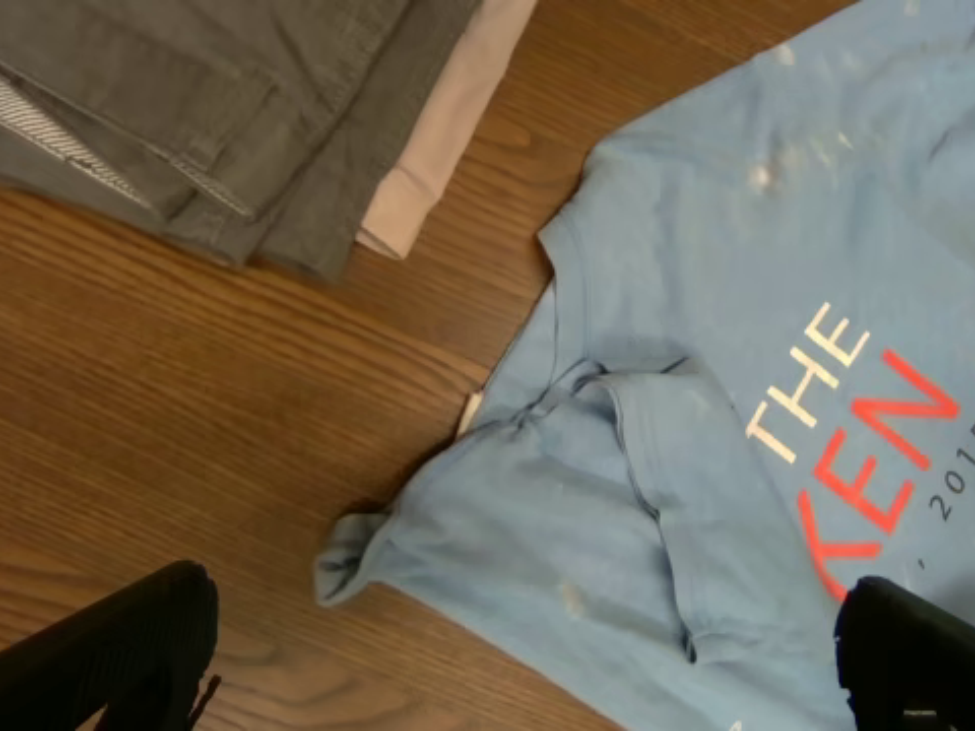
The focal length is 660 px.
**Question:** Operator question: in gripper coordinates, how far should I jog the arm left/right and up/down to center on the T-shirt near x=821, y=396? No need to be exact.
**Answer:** right: 16cm / down: 10cm

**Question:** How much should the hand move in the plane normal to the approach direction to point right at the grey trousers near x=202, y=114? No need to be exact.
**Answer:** left: 13cm / up: 5cm

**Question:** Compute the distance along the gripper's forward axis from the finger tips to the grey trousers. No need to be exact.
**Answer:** 19cm

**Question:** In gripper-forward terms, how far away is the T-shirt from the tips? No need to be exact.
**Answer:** 24cm

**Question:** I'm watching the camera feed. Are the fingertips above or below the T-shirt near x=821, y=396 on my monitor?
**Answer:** below

